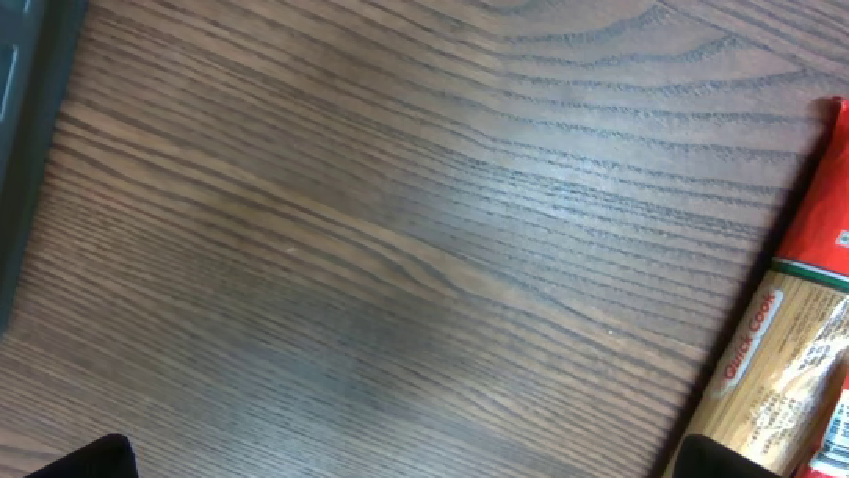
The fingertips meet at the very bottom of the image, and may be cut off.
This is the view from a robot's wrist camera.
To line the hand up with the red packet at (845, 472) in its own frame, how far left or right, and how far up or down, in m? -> 0.168 metres to the right, 0.074 metres down
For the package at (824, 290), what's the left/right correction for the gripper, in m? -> 0.167 metres to the right
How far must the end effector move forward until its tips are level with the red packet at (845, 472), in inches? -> 2.7 inches
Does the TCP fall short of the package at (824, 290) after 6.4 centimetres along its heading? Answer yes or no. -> yes
